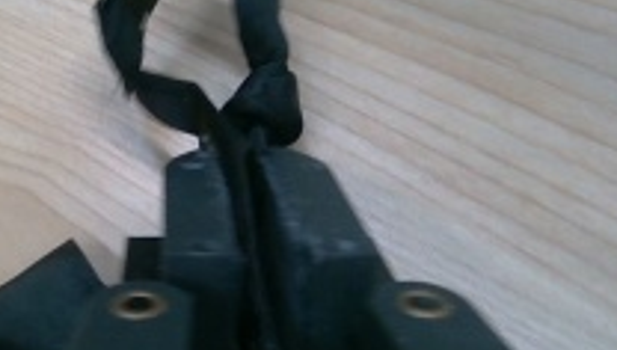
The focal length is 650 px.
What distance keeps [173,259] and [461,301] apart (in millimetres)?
32

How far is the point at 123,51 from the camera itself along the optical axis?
4.37 inches

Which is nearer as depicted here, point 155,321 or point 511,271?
point 155,321

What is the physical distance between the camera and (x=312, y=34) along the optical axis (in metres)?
0.136

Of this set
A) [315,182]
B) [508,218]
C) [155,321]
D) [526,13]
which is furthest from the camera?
[526,13]

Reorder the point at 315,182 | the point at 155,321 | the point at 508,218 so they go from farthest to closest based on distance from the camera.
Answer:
the point at 508,218
the point at 315,182
the point at 155,321

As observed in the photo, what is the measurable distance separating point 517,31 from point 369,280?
76mm

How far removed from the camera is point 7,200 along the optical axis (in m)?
0.121

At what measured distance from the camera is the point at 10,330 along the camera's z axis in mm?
83

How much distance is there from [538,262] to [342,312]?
0.149 ft

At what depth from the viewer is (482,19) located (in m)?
0.134

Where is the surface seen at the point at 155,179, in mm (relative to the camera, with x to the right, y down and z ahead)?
(-28, 1, 117)

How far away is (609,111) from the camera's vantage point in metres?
0.122

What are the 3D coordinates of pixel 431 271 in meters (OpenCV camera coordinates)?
(0.019, 0.016, 0.109)

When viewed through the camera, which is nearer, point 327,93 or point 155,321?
point 155,321

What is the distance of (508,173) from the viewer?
11.7cm

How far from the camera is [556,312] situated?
4.14 inches

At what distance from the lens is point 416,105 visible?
0.126 m

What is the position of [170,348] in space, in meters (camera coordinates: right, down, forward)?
(-0.014, 0.017, 0.063)

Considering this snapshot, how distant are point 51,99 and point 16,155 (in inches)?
0.59

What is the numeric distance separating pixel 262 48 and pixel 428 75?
1.48 inches

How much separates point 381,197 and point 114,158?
0.169 ft

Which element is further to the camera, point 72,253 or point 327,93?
point 327,93
